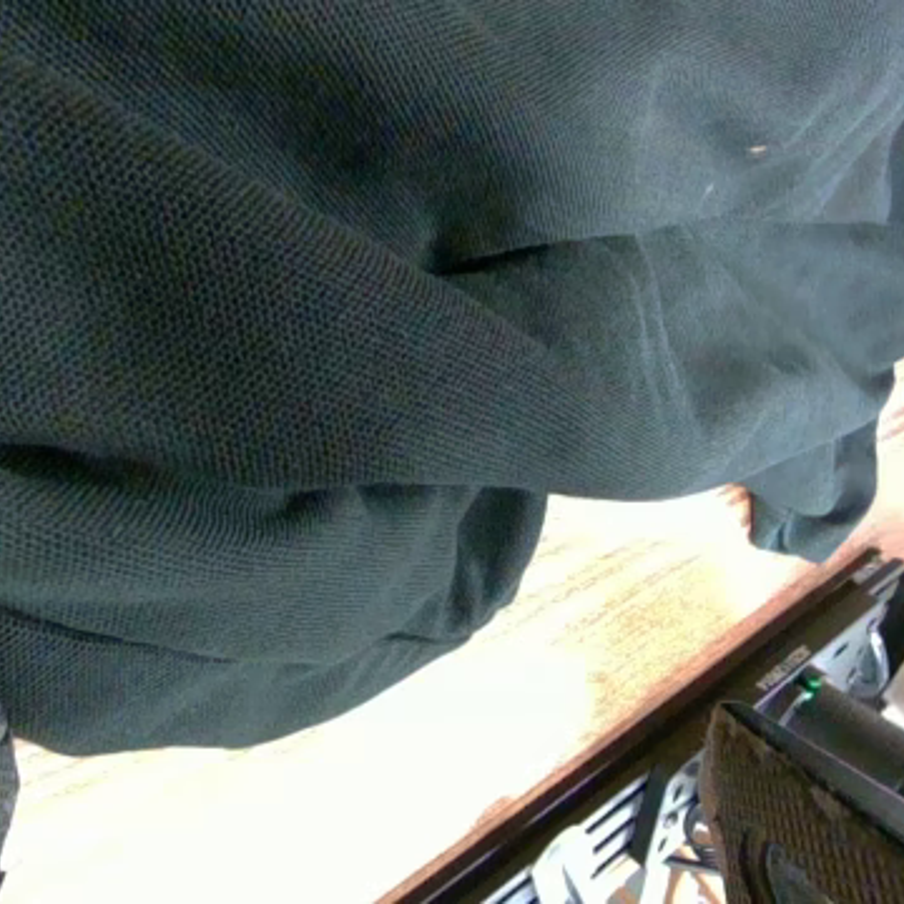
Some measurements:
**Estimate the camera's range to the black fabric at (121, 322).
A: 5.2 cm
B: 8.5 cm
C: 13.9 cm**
B

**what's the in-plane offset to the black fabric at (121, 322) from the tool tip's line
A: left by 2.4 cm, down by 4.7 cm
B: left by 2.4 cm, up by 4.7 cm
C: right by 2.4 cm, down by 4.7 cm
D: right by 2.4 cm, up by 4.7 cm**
B

